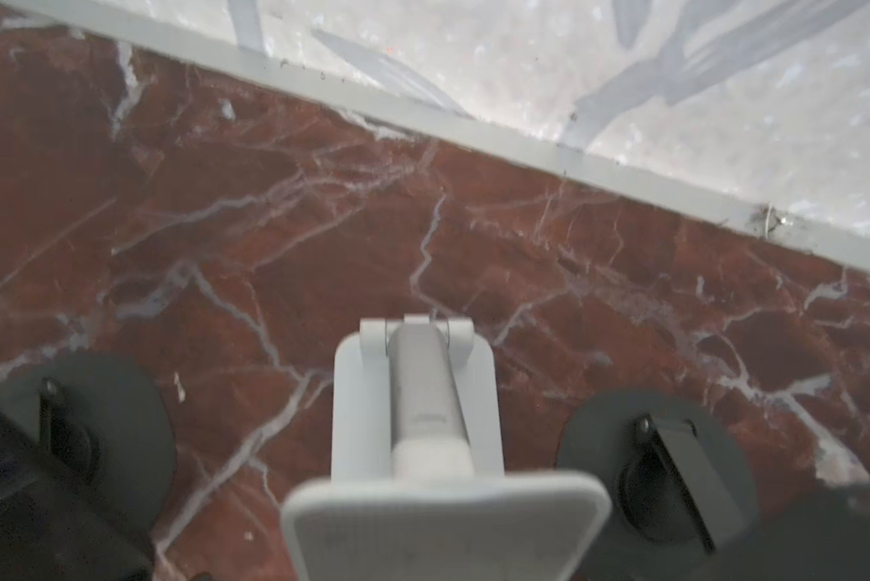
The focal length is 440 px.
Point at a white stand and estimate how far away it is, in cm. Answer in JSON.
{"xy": [436, 550], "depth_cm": 9.4}
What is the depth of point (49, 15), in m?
0.26
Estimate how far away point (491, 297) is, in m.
0.20
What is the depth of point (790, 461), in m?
0.19
